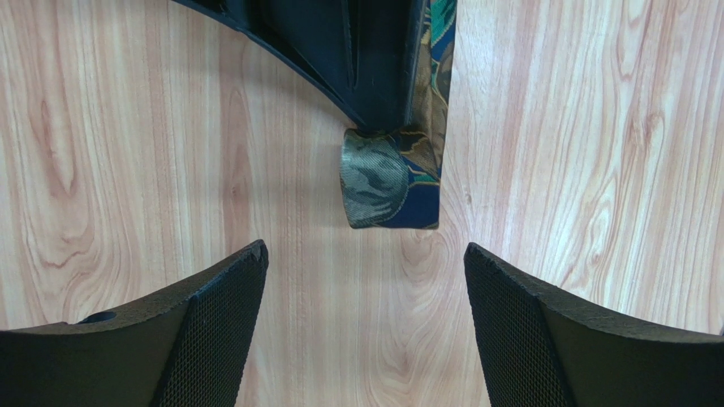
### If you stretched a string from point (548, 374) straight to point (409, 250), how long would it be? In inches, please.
4.6 in

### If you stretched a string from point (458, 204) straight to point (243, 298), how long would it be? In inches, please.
4.6 in

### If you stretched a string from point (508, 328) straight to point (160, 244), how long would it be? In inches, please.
7.1 in

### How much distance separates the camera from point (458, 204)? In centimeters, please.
19.1 cm

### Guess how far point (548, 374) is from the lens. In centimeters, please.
8.1 cm

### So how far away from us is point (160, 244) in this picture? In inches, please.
7.8 in

